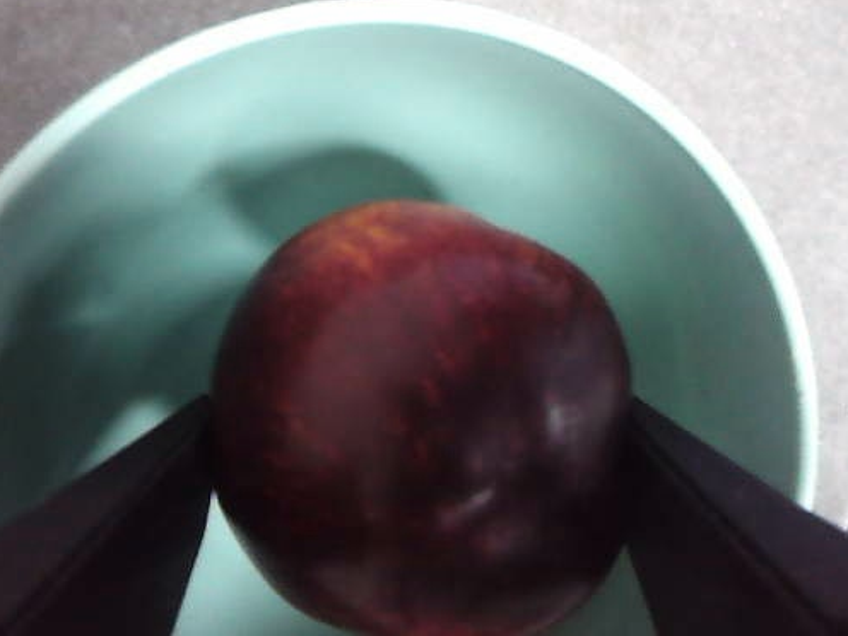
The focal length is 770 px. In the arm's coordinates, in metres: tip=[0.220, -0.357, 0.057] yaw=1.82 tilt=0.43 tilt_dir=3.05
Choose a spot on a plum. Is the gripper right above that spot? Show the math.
Plum: at (421, 414)
Where the gripper would land: (419, 413)
Gap right in the image ≈ -0.006 m
Gap up in the image ≈ 0.007 m
Image right, in the arm's axes = (cos(yaw), sin(yaw)) = (cos(1.82), sin(1.82)) = (-0.247, 0.969)
Image up, in the arm's axes = (-sin(yaw), cos(yaw)) = (-0.969, -0.247)
Move = gap right × image right + gap up × image up = -0.006 × (-0.247, 0.969) + 0.007 × (-0.969, -0.247) = (-0.005, -0.008) m
Target = tip + move = (0.220, -0.357) + (-0.005, -0.008) = (0.215, -0.365) m
Distance to move = √((-0.005)² + (-0.008)²) = 0.009 m
Lined up (within 0.02 m)? 0.009 < 0.02, so yes
